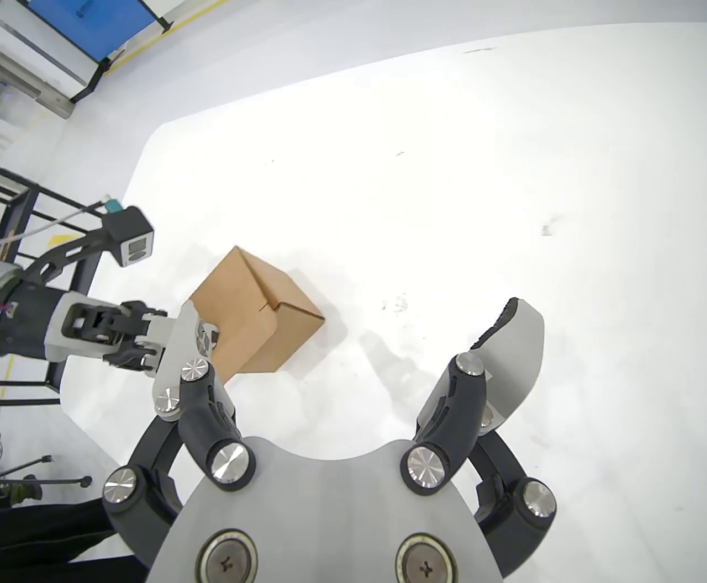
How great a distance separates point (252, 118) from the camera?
40.8 centimetres

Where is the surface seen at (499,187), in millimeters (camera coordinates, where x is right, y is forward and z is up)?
(147, 228, 88)

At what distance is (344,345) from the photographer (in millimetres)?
253

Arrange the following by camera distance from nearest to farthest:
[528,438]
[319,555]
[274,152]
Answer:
1. [319,555]
2. [528,438]
3. [274,152]

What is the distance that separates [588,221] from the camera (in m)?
0.191

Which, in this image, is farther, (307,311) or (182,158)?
(182,158)

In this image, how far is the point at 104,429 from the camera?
36.4 cm

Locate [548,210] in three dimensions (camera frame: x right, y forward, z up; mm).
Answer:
(176, 206, 62)

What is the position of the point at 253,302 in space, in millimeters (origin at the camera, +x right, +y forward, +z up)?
(-66, 213, -14)

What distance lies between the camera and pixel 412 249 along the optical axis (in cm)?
24.9

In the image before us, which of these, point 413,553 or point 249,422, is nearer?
point 413,553

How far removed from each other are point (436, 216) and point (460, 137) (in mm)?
91

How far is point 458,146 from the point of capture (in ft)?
0.833

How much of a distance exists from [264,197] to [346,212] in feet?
0.411

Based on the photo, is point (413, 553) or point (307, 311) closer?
point (413, 553)

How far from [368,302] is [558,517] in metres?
0.208

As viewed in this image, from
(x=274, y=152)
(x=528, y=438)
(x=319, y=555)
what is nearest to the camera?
(x=319, y=555)

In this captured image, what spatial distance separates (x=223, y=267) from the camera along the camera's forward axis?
0.767ft

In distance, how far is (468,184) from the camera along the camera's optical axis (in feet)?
0.791

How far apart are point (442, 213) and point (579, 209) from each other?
0.109 meters

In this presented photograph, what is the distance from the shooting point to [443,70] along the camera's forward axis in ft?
0.930

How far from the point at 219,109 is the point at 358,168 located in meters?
0.328

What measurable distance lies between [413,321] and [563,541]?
0.180 metres
